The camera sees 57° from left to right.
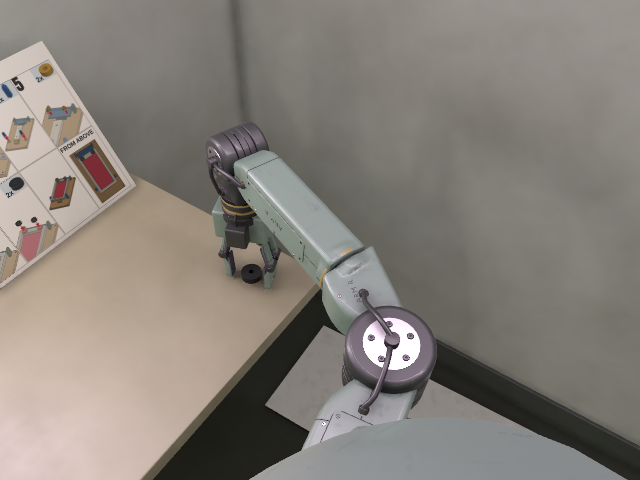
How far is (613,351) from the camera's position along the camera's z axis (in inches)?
56.64

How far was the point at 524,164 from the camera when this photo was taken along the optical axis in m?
1.264

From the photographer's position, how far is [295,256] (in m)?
0.732

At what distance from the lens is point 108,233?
3.506 feet

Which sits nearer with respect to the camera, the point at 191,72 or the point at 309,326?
the point at 191,72

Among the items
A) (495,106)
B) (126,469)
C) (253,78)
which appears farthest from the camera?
(253,78)

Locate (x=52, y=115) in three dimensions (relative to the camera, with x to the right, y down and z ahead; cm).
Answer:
(-47.1, -21.9, 103.3)

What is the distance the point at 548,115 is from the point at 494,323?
0.664 meters

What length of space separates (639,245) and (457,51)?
553 millimetres

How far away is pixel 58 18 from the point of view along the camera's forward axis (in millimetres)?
1078

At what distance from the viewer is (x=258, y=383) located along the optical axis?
1814mm

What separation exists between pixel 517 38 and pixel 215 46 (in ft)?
2.422

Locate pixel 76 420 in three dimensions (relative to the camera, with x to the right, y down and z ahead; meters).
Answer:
(-0.339, 0.251, 0.817)

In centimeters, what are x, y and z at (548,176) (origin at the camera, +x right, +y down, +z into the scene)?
(48.6, -13.5, 124.8)

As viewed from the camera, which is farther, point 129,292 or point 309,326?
point 309,326

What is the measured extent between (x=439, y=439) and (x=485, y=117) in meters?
1.178

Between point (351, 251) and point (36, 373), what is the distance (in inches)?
20.81

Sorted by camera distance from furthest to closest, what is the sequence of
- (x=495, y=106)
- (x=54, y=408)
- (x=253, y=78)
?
1. (x=253, y=78)
2. (x=495, y=106)
3. (x=54, y=408)

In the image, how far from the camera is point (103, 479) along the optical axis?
76.1cm

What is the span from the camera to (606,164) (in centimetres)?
115.7

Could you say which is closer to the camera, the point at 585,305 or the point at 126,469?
the point at 126,469

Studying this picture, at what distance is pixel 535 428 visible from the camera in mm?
1724

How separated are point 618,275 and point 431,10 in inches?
27.70
